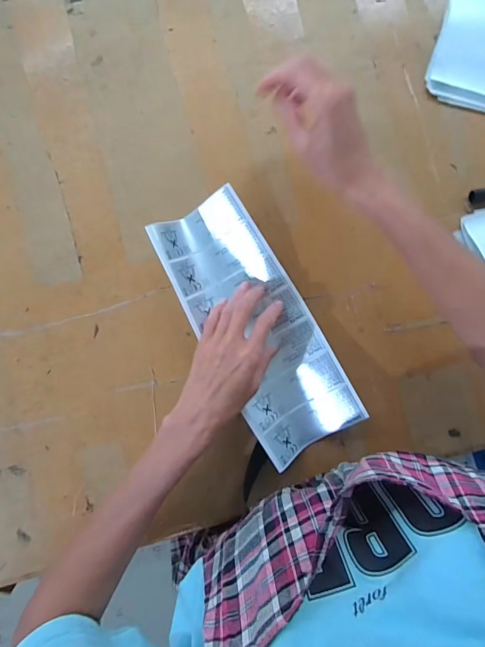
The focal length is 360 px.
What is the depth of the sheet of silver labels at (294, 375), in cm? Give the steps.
Edges: (189, 214), (320, 439)
Actual size ~ 29.0 cm
Size in the image = sqrt((320 - 189)**2 + (439 - 214)**2) = 260 px
Depth = focal length * actual size / size in the image = 360 * 29.0 / 260 = 40.2 cm
